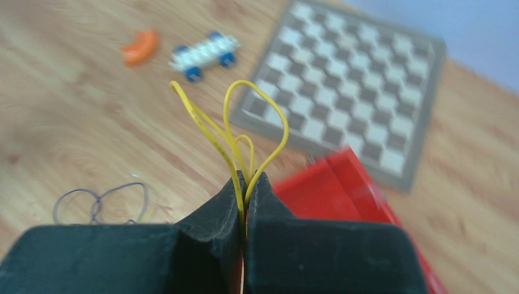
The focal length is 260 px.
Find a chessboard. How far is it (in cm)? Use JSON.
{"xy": [348, 70], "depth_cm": 43.5}
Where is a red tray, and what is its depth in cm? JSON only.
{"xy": [332, 192], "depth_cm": 39.4}
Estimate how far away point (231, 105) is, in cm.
44.0
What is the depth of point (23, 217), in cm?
38.6
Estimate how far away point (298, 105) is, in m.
0.415
